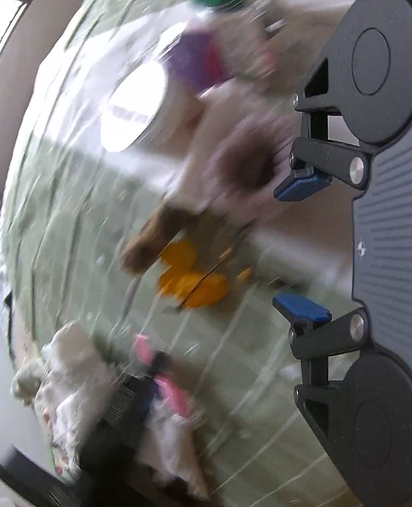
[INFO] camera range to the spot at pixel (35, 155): 0.618 m.
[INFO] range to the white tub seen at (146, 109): 0.177 m.
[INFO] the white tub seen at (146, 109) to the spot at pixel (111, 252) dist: 0.219 m.
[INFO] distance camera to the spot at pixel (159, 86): 0.171 m.
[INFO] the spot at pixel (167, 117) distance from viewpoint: 0.182 m.
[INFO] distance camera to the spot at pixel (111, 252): 0.350 m.
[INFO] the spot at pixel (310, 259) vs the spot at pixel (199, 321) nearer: The spot at pixel (310, 259).
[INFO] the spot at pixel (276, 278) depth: 0.215 m.
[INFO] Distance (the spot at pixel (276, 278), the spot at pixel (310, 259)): 0.033 m.
